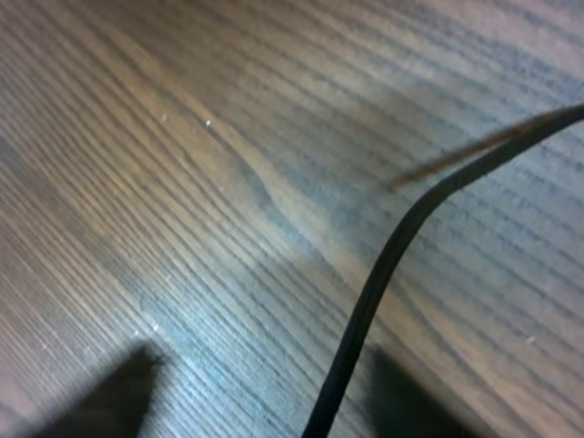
(1) Can you tell how far point [287, 369] is from the camera?
a) 9 cm
b) 15 cm
Solution: b
(2) Can you tell how far point [263, 184] is from the camera?
a) 33 cm
b) 15 cm
c) 72 cm
Solution: b
(3) Can you tell how far point [29, 279] is from the camera?
a) 18 cm
b) 10 cm
c) 3 cm
d) 5 cm
Solution: a
